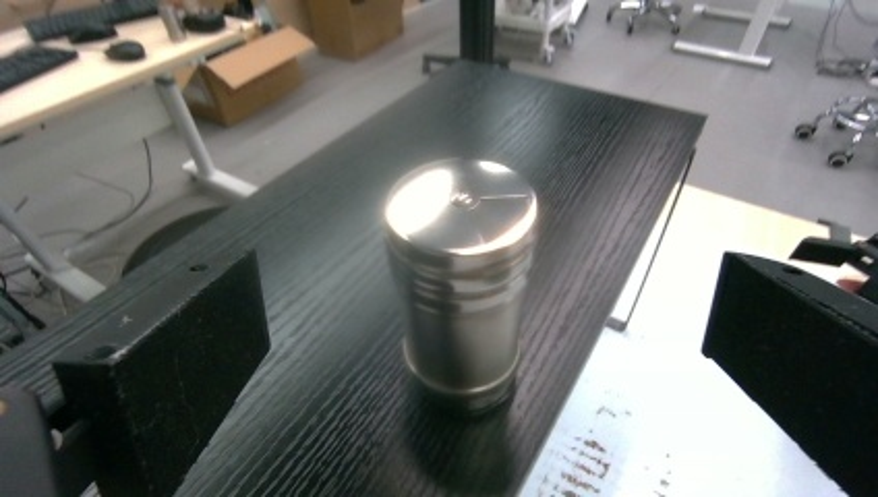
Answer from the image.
**Edge to edge, how wide is the shiny metal can at <462, 201>, in millimeters? Just the number.**
34

**What depth does the camera see the shiny metal can at <462, 201> at, in millimeters? Just the number.**
118

